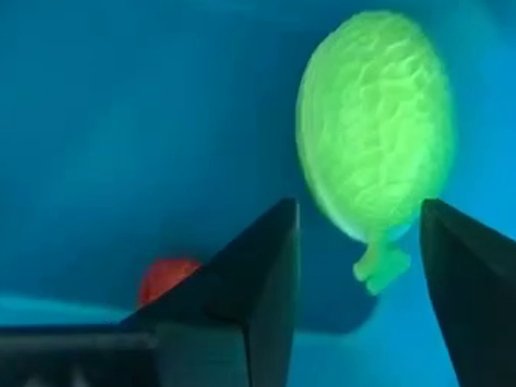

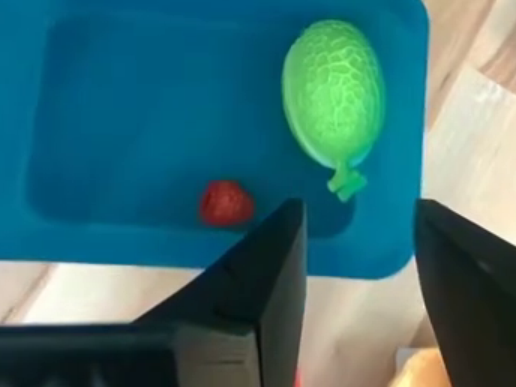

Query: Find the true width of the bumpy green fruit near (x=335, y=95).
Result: 1.8 inches
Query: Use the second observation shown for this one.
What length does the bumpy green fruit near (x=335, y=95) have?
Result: 3.4 inches
